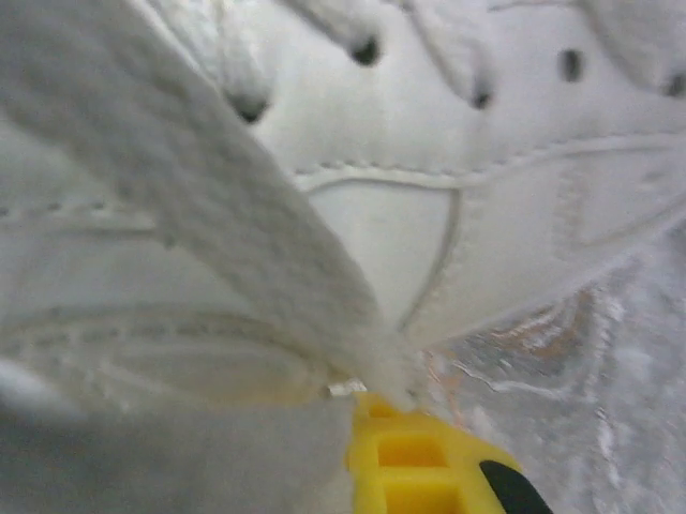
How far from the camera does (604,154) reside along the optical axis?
55 millimetres

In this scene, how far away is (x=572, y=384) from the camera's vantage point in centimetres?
10.7

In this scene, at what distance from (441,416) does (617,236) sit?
61mm

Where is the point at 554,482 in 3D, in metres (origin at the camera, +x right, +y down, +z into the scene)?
(0.051, 0.055, 0.101)

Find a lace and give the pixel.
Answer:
[214, 214]

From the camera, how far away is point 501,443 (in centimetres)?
10.3

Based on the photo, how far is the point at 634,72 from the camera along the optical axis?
5.0 centimetres

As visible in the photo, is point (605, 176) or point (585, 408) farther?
point (585, 408)

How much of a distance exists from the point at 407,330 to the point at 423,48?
0.126ft

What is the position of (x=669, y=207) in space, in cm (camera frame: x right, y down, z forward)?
(5.1, -0.8, 6.5)

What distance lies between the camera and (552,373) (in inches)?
4.25

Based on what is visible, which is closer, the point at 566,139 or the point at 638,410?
the point at 566,139

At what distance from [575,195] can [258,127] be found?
0.142 feet

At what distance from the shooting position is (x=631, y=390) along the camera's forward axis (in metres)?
0.107

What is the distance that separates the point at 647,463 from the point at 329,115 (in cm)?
11.6

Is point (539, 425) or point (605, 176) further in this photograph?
point (539, 425)

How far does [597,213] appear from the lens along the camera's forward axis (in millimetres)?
61

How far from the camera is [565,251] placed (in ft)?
0.211
